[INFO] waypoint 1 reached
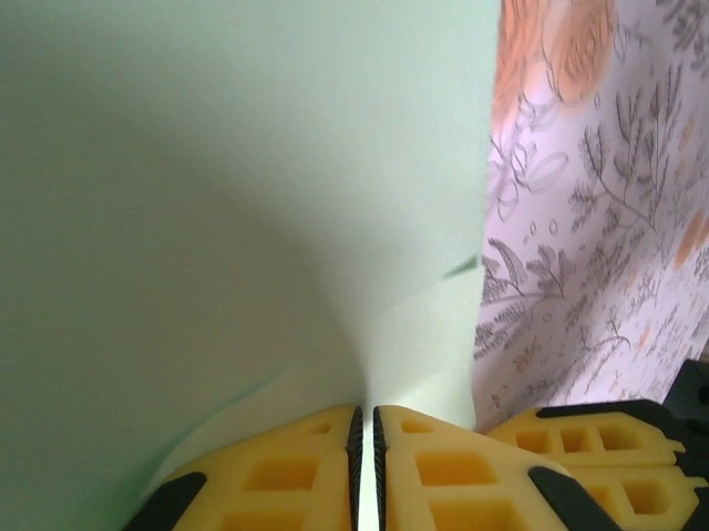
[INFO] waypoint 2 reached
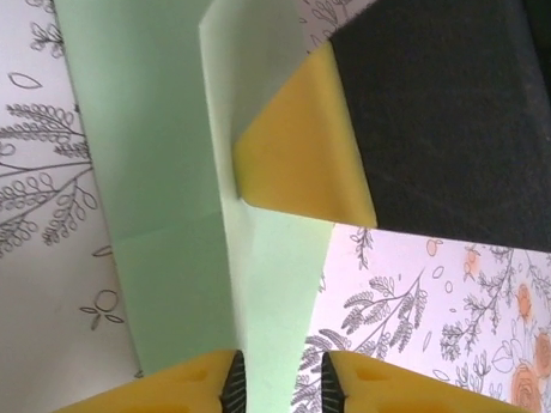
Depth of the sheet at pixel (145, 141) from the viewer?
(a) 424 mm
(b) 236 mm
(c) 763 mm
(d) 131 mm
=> d
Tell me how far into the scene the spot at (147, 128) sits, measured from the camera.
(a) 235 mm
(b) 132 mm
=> b
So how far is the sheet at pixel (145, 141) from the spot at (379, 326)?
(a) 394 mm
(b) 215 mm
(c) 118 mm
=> c
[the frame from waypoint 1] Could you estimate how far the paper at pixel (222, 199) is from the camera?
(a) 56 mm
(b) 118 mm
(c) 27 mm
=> a
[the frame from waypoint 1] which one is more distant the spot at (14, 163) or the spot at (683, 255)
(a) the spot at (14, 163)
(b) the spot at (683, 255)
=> b
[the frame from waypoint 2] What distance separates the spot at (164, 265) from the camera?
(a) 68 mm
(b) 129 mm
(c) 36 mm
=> b
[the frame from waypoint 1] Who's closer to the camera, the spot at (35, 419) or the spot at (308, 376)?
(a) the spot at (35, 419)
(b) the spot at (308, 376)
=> a
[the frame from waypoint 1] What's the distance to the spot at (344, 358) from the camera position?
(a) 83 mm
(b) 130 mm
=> a
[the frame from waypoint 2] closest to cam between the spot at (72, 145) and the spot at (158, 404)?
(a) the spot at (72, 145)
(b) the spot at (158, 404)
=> b
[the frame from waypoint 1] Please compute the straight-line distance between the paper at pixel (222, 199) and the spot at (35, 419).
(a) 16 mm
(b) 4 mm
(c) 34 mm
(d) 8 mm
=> c
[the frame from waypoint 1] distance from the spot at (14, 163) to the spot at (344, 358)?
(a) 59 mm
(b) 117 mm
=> a
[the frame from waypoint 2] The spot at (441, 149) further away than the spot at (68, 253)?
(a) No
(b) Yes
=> a
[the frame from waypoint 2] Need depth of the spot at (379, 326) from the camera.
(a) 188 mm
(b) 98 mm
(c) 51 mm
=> a
